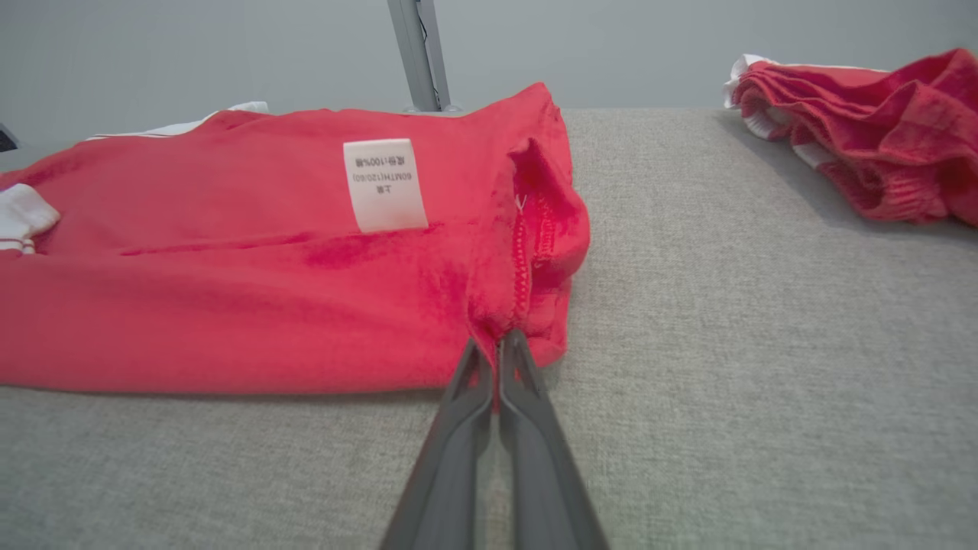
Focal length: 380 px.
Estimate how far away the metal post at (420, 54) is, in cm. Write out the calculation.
Physical size ≈ 6.6 cm
Opposite edges: (401, 59), (442, 50)
Size in pixels = √((442 - 401)² + (59 - 50)²) = 42 px
Depth = focal length × physical size / size in pixels = 380 × 6.6 / 42 = 59.7 cm
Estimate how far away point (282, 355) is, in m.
0.124
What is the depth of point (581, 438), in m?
0.106
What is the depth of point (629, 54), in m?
0.506
